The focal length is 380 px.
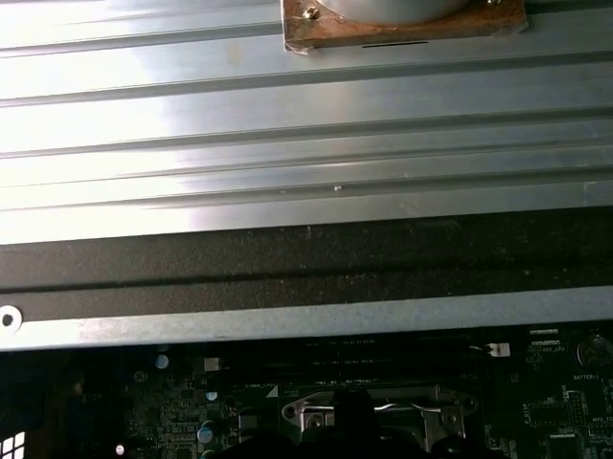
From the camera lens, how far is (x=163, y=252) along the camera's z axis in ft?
0.210

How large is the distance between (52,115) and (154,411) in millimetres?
210

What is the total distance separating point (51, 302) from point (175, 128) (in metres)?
0.212

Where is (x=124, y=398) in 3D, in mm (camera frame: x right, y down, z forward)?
(-100, 90, 206)

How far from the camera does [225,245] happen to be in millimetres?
64

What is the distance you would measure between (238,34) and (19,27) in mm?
161

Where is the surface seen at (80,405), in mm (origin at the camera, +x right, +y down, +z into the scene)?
(-120, 92, 199)

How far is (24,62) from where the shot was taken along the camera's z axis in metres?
0.267

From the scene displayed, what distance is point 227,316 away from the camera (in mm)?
64

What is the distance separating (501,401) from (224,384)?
147mm

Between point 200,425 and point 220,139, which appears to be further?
point 220,139

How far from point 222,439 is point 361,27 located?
26.4 centimetres

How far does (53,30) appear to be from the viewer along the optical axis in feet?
0.888

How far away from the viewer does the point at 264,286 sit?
2.51 inches

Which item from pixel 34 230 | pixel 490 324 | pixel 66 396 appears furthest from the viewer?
pixel 34 230

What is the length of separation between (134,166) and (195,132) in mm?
47

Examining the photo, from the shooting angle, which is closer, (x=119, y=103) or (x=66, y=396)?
(x=66, y=396)

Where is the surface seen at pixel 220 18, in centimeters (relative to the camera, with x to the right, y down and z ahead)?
(-6.1, -15.3, 26.6)

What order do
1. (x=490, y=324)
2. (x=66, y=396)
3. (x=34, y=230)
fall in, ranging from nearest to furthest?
(x=490, y=324)
(x=66, y=396)
(x=34, y=230)

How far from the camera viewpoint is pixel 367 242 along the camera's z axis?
63 mm

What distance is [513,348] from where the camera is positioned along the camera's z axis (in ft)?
0.661

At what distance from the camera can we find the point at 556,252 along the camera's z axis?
0.062 meters

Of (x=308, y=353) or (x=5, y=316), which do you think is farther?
(x=308, y=353)
